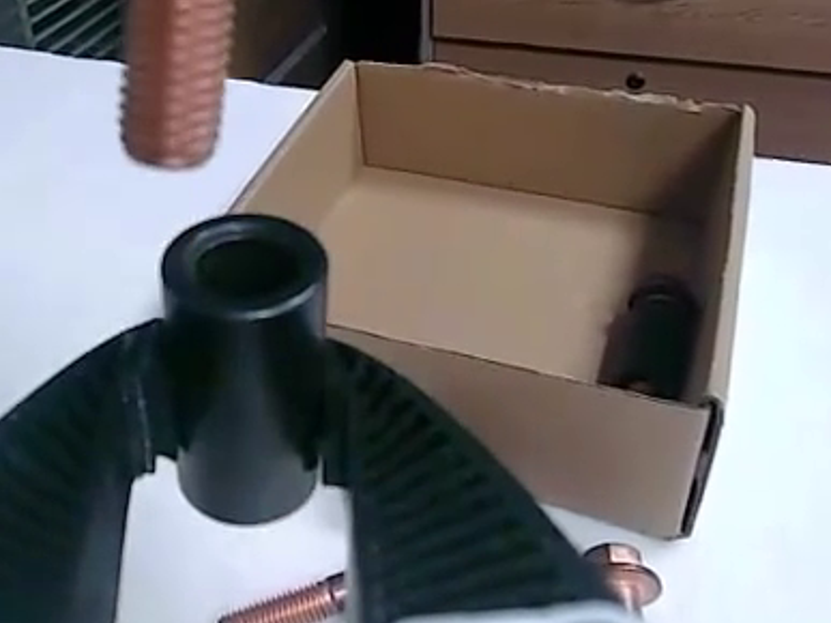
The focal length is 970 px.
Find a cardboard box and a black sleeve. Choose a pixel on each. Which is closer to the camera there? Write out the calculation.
Cardboard box: at (535, 271), depth ≈ 35.8 cm
Black sleeve: at (245, 366), depth ≈ 11.5 cm
Compare the depths: 11.5 < 35.8
Closer: black sleeve
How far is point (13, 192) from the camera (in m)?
0.431
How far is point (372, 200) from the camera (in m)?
0.401
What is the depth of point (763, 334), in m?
0.328
